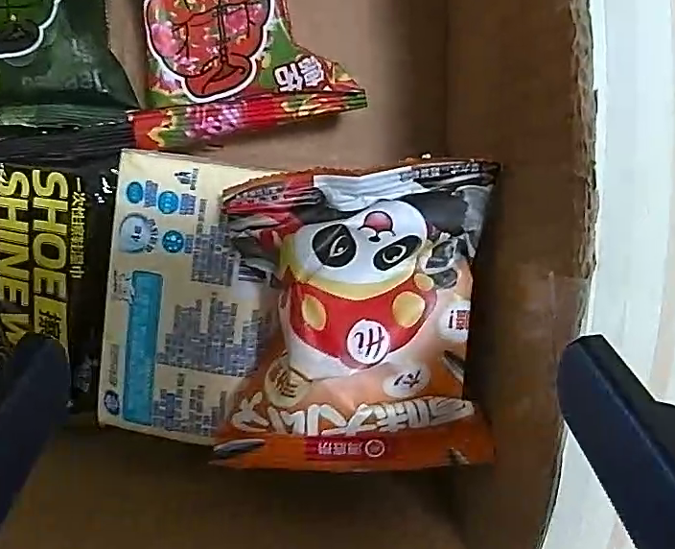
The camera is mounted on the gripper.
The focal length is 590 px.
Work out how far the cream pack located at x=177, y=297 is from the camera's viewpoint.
17.2 cm.
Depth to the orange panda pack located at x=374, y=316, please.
15.2 cm.
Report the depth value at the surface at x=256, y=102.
18.1 cm.
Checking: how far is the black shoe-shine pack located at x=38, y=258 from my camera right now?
19.2 cm.
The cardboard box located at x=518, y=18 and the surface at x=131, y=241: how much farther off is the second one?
3.1 cm.
